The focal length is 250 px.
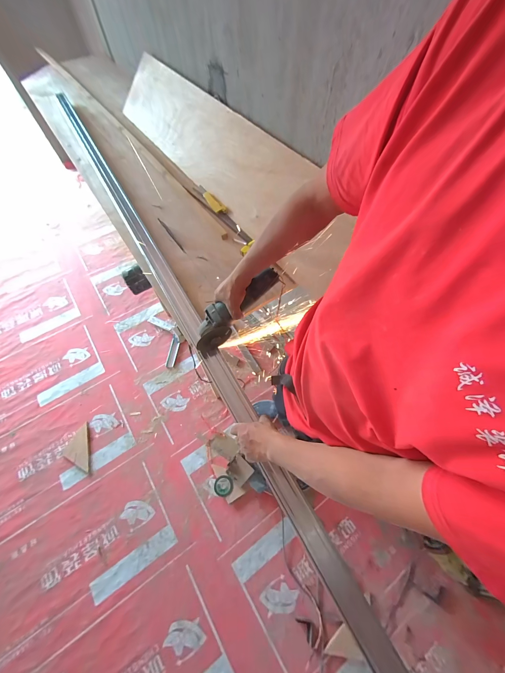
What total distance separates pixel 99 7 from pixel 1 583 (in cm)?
275.9

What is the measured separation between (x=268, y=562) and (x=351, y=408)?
1.197m

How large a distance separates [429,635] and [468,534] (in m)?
1.390

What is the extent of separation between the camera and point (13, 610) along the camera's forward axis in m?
1.002

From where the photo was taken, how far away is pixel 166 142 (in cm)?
116.9

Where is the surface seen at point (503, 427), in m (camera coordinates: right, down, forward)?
(0.172, 0.062, 0.170)

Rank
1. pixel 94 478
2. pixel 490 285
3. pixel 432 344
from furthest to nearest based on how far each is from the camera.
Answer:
pixel 94 478, pixel 432 344, pixel 490 285

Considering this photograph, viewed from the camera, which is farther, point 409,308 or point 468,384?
point 409,308

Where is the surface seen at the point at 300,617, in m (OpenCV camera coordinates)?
(0.201, 1.168, 1.031)

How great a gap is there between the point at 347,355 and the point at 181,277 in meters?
0.652

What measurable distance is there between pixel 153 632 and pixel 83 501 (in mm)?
606

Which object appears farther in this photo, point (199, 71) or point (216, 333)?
point (199, 71)

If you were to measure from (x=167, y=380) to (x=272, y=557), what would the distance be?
1015 millimetres

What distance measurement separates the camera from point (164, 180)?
105.0cm

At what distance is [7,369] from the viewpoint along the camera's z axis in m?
1.492

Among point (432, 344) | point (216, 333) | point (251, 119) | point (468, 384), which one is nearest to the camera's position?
point (468, 384)

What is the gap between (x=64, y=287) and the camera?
70.05 inches

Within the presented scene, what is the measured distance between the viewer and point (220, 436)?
1.350 metres

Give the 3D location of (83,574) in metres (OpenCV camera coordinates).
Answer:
(-0.726, 1.021, 1.064)

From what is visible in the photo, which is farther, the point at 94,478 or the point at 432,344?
the point at 94,478

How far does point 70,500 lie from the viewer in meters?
1.193

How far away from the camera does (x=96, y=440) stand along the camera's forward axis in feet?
4.340

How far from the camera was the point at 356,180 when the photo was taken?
0.297m
